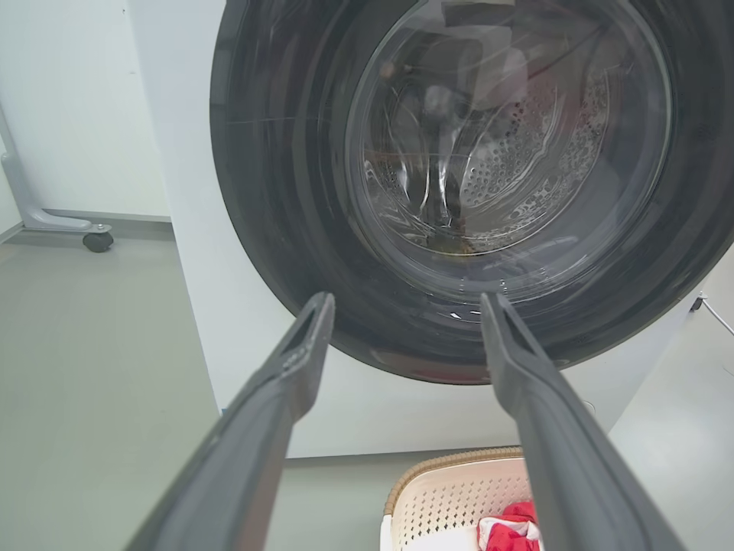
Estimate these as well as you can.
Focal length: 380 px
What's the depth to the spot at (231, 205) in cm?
about 28.1 centimetres
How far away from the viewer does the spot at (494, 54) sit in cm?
about 29.0 centimetres
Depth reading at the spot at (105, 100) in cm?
about 73.1 centimetres
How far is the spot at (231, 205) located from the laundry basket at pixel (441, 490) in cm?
about 37.1 centimetres
